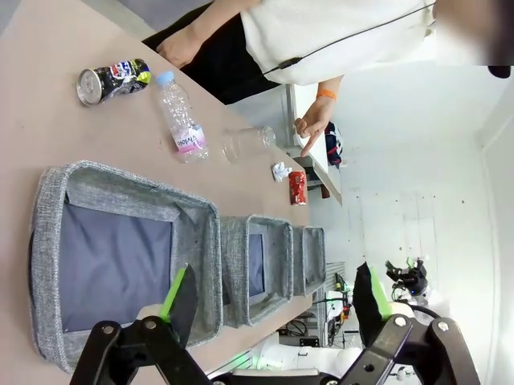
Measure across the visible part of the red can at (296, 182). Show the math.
Physical size ≈ 12.4 cm
Opposite edges: (296, 171), (298, 204)
Apparent size = √((298 − 296)² + (204 − 171)²) = 33 px
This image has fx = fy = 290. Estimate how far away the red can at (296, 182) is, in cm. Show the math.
Distance from the camera = focal length × physical size / apparent size = 290 × 12.4 / 33 = 109.0 cm
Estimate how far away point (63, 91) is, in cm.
30.2
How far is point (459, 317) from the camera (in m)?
2.760
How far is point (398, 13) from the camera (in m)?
0.520
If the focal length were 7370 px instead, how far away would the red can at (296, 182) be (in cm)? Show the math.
Distance from the camera = focal length × physical size / apparent size = 7370 × 12.4 / 33 = 2769.3 cm
